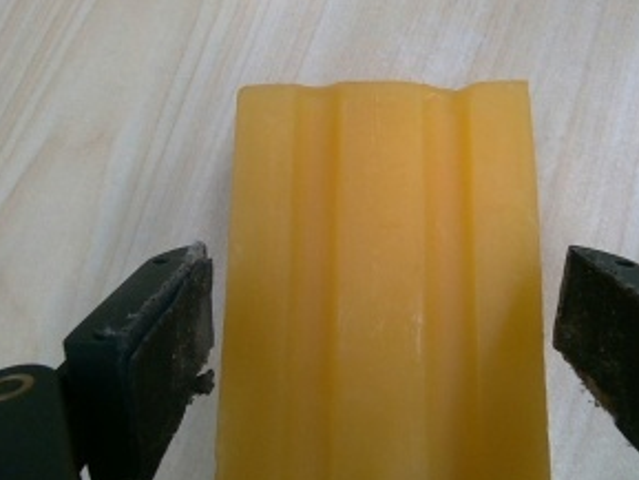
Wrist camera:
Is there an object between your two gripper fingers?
Yes, there is.
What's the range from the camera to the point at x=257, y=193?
0.113 metres.
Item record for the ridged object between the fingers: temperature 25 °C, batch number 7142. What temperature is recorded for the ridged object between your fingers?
25 °C
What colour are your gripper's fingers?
My gripper's fingers are black.
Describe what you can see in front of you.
A yellow-orange, waxy-looking block with grooves running along its length lies on a pale surface with a wood-grain look. My two dark, worn gripper fingers are on either side of it, with gaps between them and the block.
